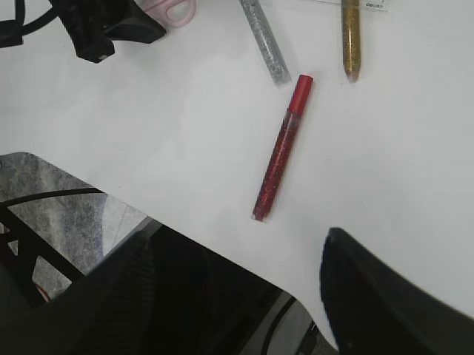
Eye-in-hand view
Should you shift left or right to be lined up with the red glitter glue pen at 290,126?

right

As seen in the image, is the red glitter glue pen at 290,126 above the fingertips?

yes

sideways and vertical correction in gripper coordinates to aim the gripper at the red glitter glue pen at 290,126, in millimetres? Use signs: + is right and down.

[50, 25]

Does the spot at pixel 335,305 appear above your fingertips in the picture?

no

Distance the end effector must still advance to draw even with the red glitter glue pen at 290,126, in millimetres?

190

